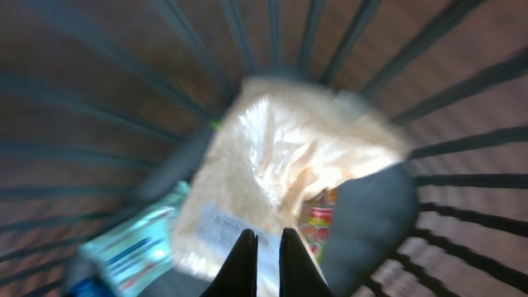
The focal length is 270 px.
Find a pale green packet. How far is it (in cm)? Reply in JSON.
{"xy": [129, 252], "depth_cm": 25.9}
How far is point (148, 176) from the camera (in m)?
0.284
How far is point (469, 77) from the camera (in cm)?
13.7
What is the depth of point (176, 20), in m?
0.158
